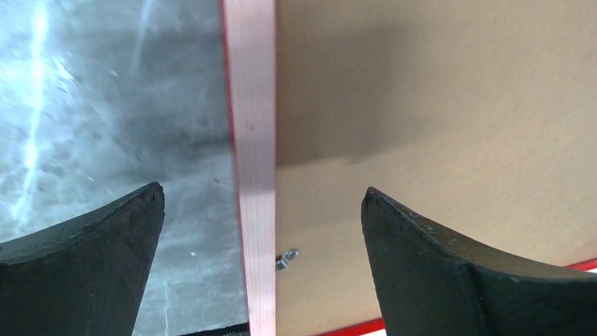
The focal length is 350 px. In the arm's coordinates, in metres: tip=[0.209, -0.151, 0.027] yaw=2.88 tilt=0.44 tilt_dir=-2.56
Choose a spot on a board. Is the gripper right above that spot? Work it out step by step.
Board: at (435, 76)
Where the gripper would land: (259, 185)
Offset right in the picture ≈ 0.082 m
Offset up in the picture ≈ 0.042 m
Picture right, in the arm's axes = (cos(yaw), sin(yaw)) = (cos(2.88), sin(2.88)) = (-0.966, 0.259)
Picture up, in the arm's axes = (-sin(yaw), cos(yaw)) = (-0.259, -0.966)
Move = offset right × picture right + offset up × picture up = 0.082 × (-0.966, 0.259) + 0.042 × (-0.259, -0.966) = (-0.090, -0.019) m
New position = tip + move = (0.209, -0.151) + (-0.090, -0.019) = (0.119, -0.170) m
Length of the move = √((-0.090)² + (-0.019)²) = 0.092 m
Lined up (within 0.02 m)? 0.092 ≥ 0.02, so no
